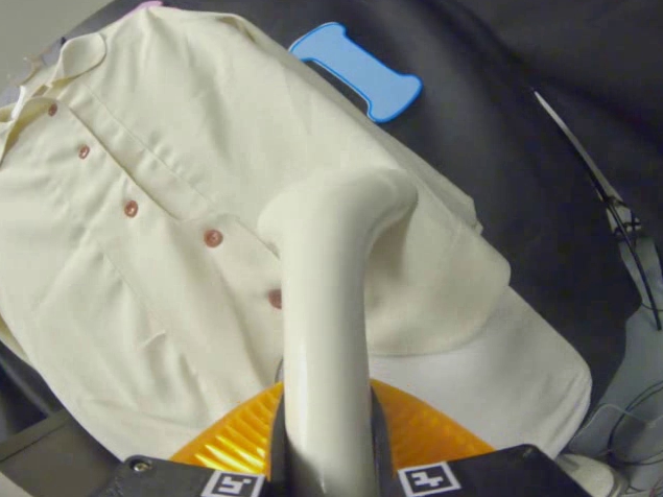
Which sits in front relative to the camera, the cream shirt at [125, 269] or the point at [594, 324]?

The cream shirt at [125, 269].

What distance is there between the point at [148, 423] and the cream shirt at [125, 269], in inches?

5.8 in.

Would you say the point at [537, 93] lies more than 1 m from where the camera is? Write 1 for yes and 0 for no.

0

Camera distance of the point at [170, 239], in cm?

23.6 cm.

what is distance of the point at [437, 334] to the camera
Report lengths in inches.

8.6 in.

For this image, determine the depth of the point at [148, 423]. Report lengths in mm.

218 mm.

